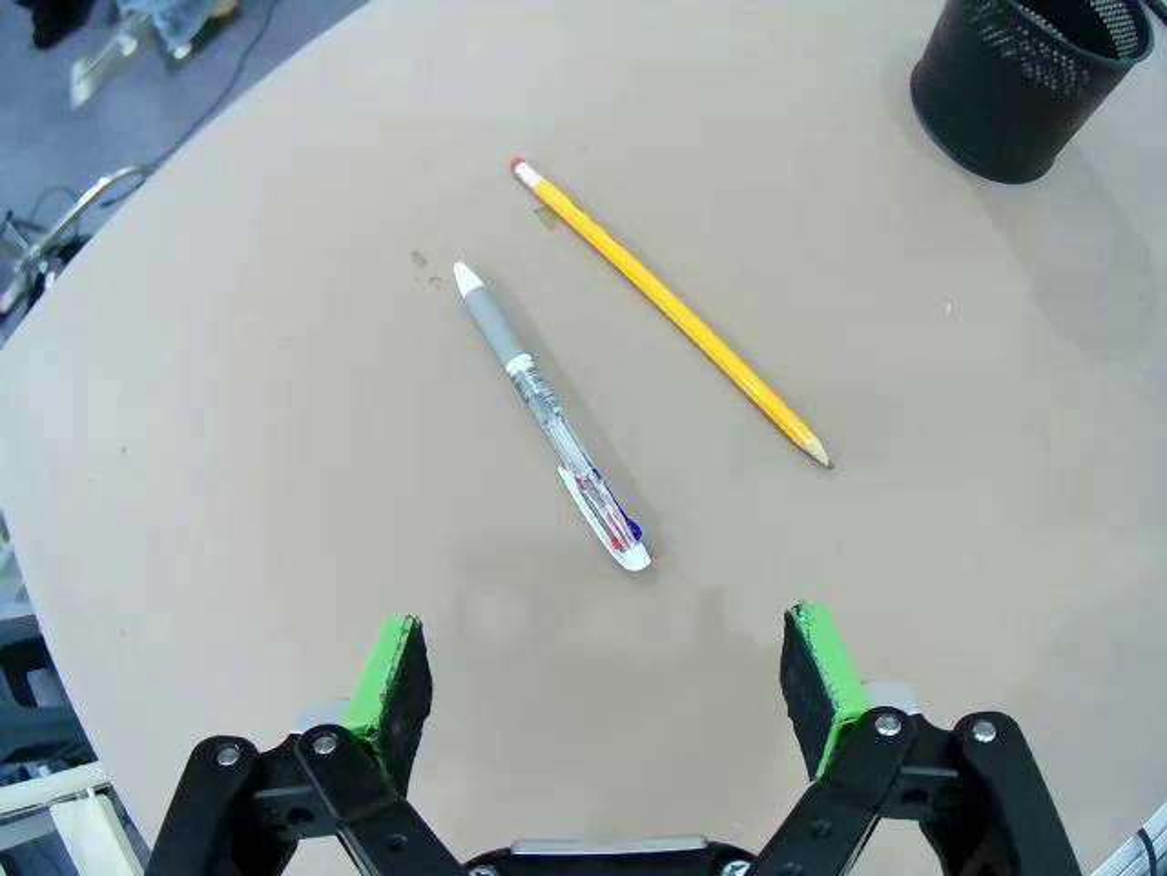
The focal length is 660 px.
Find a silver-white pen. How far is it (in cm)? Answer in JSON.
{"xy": [549, 417], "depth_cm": 24.7}
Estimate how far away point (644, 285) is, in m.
0.249
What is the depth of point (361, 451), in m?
0.265
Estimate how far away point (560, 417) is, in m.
0.248
